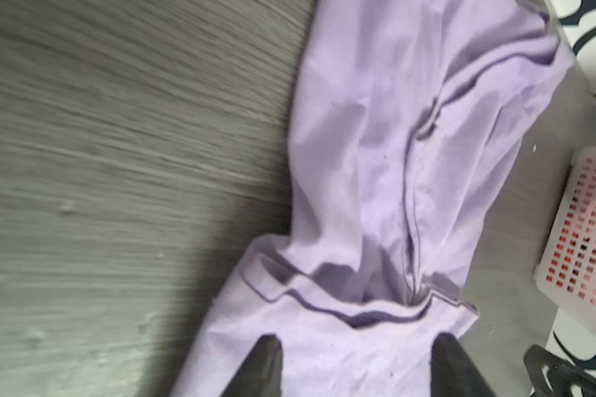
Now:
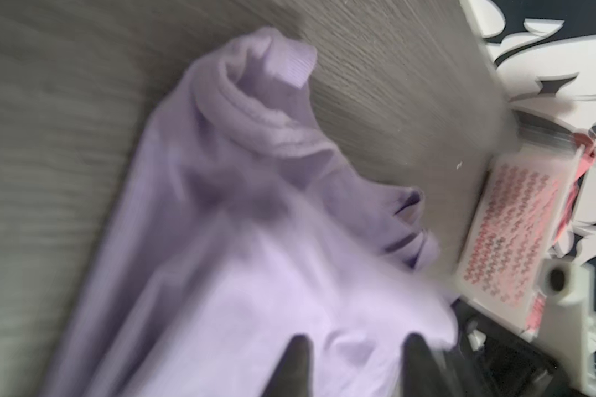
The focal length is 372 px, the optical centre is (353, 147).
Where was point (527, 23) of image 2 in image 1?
out of view
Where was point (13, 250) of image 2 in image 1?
[145, 92]
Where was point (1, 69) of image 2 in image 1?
out of view
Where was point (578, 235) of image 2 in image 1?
out of view
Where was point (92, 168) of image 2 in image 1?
[201, 41]
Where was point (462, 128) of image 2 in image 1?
hidden
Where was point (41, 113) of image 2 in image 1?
out of view
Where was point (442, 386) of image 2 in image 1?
on the gripper
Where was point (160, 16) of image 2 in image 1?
out of view
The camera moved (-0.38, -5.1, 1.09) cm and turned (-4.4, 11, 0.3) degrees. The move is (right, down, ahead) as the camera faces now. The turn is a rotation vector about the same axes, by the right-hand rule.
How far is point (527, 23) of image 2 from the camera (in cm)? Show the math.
Same point in image 1: out of view, so can't triangulate
Depth ≈ 38.3 cm
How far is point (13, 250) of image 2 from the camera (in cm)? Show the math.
Same point in image 1: (145, 92)
Lens distortion: small
Without the rotation = (145, 92) rotated by (4.4, -11, -0.3) degrees = (34, 54)
Disparity in y = 54 - 250 = -196 px
Pixels from centre = 54 - 147 = -93 px
Depth = (focal length × move down - pixels from centre × move ahead) / disparity = (372 × (-5.1) - (-93) × 1.09) / (-196) = (-1897.2 - (-101.37)) / (-196) = -1795.83 / (-196) = 9.2 cm
